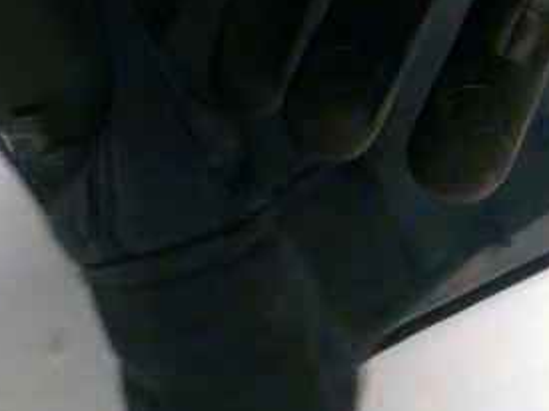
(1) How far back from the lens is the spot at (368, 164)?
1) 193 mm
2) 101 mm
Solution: 1
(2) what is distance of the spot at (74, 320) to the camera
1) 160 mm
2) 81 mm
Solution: 1
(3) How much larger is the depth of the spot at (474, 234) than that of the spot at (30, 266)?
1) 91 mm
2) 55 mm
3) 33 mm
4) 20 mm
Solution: 3
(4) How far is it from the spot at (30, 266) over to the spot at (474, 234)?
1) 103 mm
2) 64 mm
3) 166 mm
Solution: 1
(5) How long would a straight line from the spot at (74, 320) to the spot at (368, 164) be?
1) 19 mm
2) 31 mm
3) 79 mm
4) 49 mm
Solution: 3
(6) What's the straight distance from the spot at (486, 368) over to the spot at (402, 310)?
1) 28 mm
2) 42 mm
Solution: 1
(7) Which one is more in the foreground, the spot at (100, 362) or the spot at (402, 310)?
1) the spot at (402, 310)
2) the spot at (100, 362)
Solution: 2
